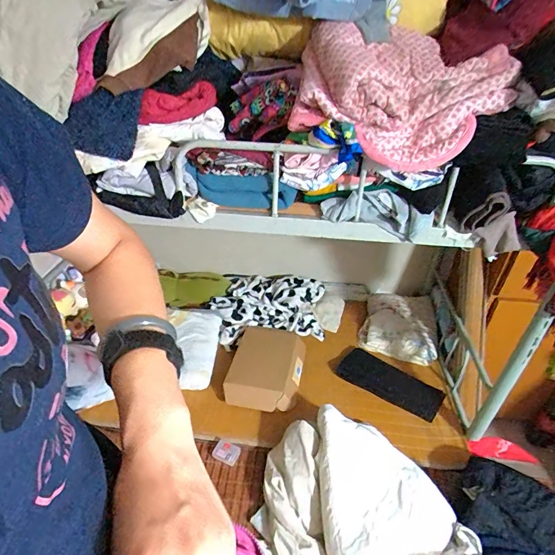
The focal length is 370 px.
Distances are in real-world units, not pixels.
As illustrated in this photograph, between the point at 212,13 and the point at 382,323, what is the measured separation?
141.1cm

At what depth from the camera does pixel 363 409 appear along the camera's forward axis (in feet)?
4.96

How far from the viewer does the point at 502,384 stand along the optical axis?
3.898 ft

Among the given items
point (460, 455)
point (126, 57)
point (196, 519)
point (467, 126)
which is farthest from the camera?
point (460, 455)

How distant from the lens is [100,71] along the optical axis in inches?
35.21

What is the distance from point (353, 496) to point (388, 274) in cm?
106.2

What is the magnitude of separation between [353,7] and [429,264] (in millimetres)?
1071

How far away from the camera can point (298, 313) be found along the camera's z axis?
1.90 meters

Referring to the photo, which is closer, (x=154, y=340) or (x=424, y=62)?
(x=154, y=340)

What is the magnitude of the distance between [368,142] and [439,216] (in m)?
0.28

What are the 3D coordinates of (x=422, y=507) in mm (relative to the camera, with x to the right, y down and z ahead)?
(417, 662, 1061)

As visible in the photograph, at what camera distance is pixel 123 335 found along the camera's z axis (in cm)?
32.1

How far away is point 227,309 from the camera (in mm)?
1939

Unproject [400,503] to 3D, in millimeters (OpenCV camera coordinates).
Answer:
(353, 648, 1055)

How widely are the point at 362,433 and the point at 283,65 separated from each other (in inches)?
46.91

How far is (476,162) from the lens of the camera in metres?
0.85

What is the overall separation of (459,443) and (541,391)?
2.036 feet

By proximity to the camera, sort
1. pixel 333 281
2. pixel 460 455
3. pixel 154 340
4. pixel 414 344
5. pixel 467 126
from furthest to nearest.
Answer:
pixel 333 281 → pixel 414 344 → pixel 460 455 → pixel 467 126 → pixel 154 340

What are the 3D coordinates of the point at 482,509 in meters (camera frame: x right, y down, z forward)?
(0.596, 0.673, 1.072)

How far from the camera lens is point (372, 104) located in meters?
0.80

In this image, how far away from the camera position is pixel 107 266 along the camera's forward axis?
1.194ft

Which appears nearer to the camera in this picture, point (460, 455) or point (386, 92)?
point (386, 92)

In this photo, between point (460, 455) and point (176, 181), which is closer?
point (176, 181)
